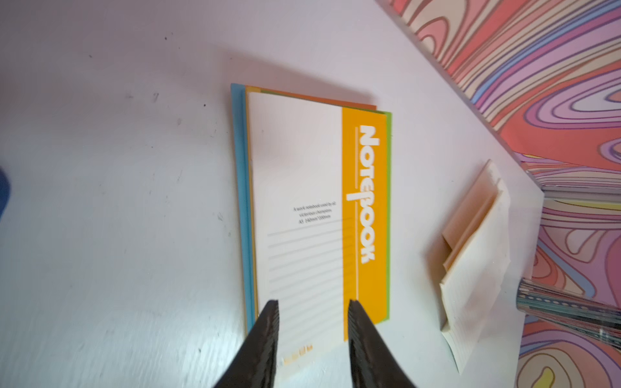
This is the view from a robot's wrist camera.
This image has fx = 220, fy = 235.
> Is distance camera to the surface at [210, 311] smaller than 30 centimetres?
Yes
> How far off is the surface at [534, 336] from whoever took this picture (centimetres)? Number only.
64.0
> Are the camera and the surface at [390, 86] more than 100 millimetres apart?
Yes
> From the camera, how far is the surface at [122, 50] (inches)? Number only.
5.1
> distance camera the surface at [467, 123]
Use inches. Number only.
14.4
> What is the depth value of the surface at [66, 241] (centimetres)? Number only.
12.3
